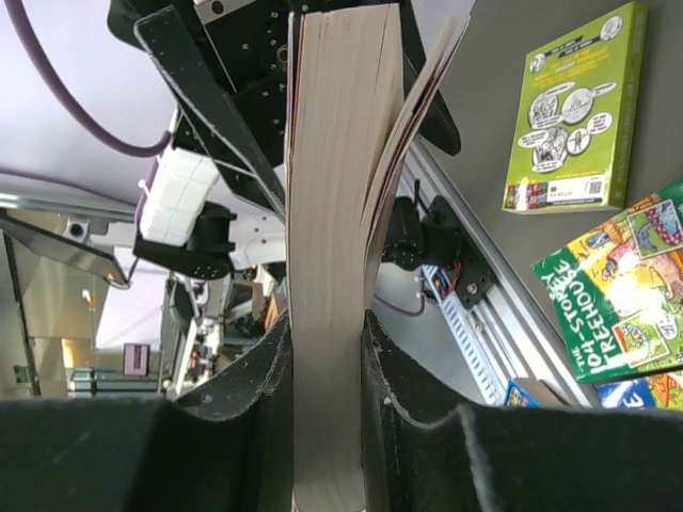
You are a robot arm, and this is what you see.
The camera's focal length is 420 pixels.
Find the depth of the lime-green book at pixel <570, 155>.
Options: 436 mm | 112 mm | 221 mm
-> 436 mm
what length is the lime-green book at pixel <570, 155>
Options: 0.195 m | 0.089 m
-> 0.195 m
